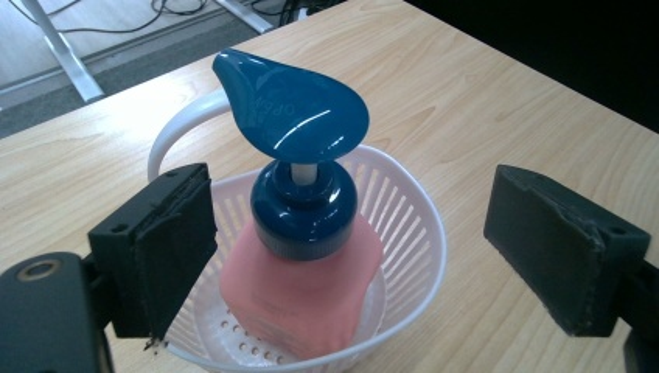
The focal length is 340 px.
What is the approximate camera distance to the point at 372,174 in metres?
0.189

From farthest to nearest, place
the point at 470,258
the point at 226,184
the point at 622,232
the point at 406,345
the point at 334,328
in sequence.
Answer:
the point at 470,258 > the point at 406,345 > the point at 226,184 > the point at 334,328 > the point at 622,232

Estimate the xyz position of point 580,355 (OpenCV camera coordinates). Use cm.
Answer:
(16.1, 10.8, 21.5)

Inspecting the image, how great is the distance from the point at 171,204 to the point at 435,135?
28.5 centimetres

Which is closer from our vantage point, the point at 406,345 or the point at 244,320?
the point at 244,320

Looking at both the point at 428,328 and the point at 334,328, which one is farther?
the point at 428,328

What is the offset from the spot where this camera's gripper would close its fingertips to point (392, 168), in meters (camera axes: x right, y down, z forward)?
(0.023, -0.012, 0.067)

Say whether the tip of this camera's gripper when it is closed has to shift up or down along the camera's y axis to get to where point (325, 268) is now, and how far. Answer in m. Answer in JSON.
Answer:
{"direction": "down", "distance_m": 0.028}

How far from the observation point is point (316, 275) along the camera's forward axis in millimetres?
126

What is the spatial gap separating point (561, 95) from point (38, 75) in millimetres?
1671

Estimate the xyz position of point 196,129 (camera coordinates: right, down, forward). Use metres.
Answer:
(-0.123, -0.053, 0.311)

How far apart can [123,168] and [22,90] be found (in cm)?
137.5

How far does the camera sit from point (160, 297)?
7.3cm

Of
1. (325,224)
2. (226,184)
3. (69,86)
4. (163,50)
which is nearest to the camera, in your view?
(325,224)

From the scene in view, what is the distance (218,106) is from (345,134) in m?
0.062

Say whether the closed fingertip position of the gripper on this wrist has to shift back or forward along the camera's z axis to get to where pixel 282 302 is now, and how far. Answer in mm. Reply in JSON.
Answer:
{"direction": "forward", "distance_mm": 20}

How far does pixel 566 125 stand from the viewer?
0.340 m

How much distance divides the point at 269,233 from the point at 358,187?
93 mm

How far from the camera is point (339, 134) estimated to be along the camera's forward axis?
0.084 metres

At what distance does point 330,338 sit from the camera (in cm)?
13.4

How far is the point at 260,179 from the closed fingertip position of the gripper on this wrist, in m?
0.035

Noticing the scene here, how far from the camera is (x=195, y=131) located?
310mm

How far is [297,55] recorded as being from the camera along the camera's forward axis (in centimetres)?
38.7

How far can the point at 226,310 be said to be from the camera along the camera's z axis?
0.703 ft

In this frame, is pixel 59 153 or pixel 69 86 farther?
pixel 69 86

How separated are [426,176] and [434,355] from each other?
14.2cm

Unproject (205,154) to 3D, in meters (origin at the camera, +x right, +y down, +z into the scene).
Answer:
(-0.108, -0.028, 0.295)
